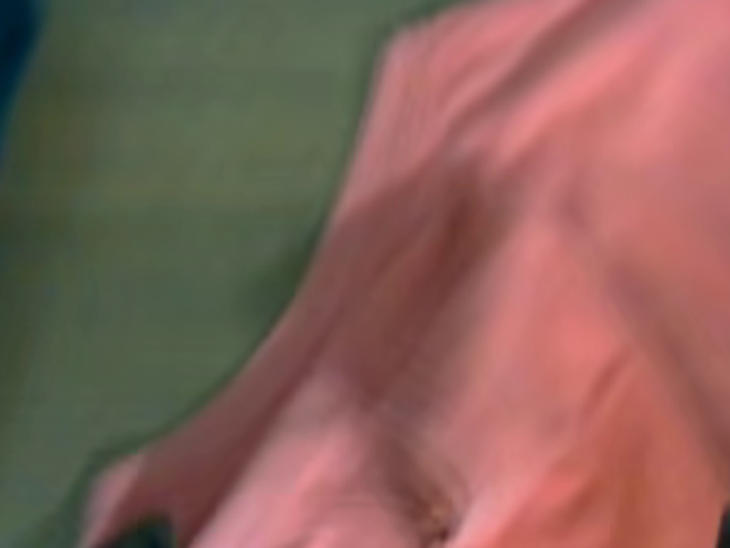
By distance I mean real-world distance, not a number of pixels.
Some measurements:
Estimate the distance that separates point (x=23, y=229) and point (x=374, y=477). Use a full sentence.
Answer:
The vector from point (x=23, y=229) to point (x=374, y=477) has a length of 13.9 centimeters.
Determine whether point (x=379, y=448) is positioned at a distance of less than 20 centimeters from the camera.
Answer:
No
Is point (x=539, y=254) at less than 10 centimeters from the camera?
Answer:
No
Estimate depth: point (x=72, y=293). Use a full sentence.
Answer:
The scene depth at point (x=72, y=293) is 26.9 centimeters.
So how far away from us is point (x=706, y=320) in this picture? Use a full sentence.
Answer:
The estimated depth of point (x=706, y=320) from the camera is 27.2 centimeters.
